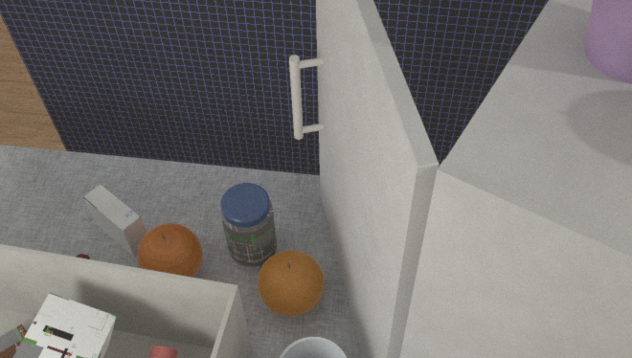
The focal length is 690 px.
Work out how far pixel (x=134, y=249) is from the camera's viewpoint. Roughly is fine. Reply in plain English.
907 mm, roughly.

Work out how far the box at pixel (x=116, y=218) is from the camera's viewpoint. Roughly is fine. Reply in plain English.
876 mm, roughly.

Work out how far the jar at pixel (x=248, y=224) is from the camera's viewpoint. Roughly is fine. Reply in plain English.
826 mm, roughly.

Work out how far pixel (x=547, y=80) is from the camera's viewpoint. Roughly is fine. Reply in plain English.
464 mm, roughly.

